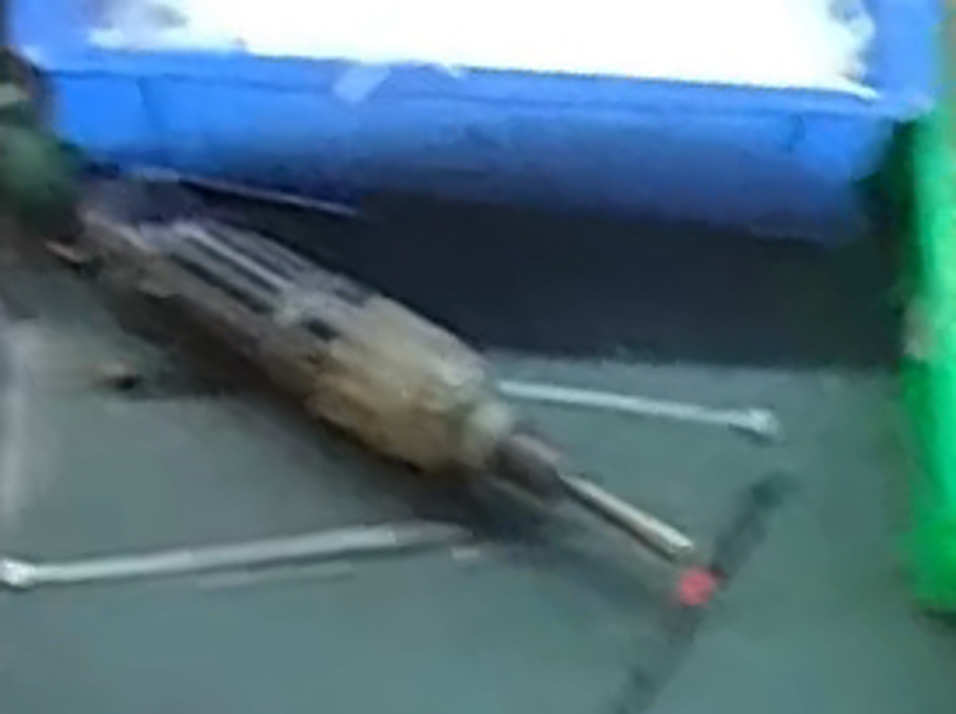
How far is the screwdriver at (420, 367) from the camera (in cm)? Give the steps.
Edges: (84, 202), (701, 559)
True size parallel to the image plane ~ 22.8 cm
Size in the image = sqrt((701 - 84)**2 + (559 - 202)**2) = 713 px
Focal length ~ 2020 px
Depth = focal length * true size / size in the image = 2020 * 22.8 / 713 = 64.6 cm
